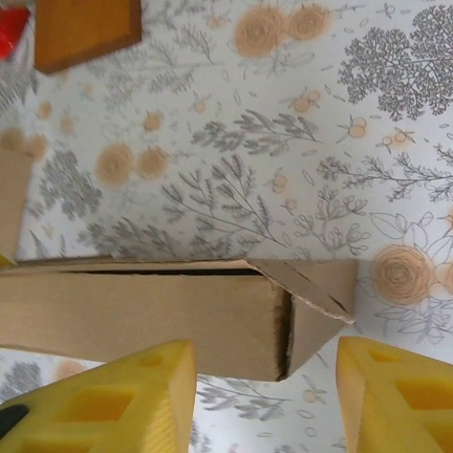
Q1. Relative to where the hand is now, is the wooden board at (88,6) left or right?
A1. Left

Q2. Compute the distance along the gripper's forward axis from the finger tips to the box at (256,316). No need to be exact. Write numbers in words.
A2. Four centimetres

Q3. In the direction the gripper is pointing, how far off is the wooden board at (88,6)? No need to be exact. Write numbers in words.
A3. Thirty-seven centimetres

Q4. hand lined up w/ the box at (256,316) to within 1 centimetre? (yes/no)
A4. No

